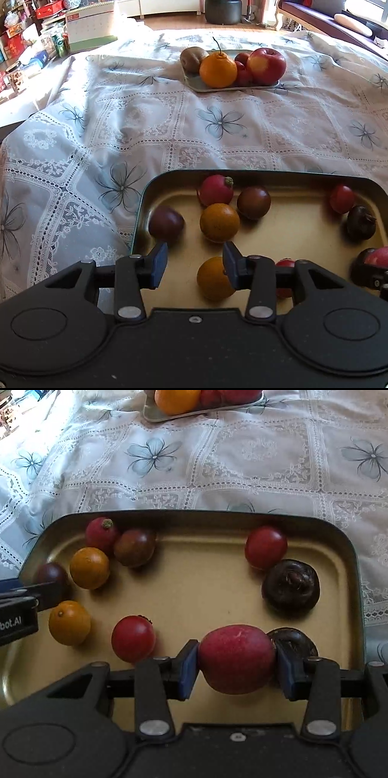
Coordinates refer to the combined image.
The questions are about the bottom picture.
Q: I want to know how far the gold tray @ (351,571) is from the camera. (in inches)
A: Looking through the camera, the gold tray @ (351,571) is about 7.8 in away.
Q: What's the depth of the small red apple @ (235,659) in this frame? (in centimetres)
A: In this image, the depth of the small red apple @ (235,659) is roughly 11.5 cm.
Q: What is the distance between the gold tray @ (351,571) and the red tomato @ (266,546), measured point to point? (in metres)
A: The Euclidean distance from the gold tray @ (351,571) to the red tomato @ (266,546) measures 0.071 m.
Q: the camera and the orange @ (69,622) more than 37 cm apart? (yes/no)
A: No
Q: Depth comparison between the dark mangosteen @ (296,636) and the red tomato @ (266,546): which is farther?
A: Of the dark mangosteen @ (296,636) and the red tomato @ (266,546), the one farther from the camera is the red tomato.
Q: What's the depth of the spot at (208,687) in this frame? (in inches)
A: The z-distance from the camera to the spot at (208,687) is 8.1 in.
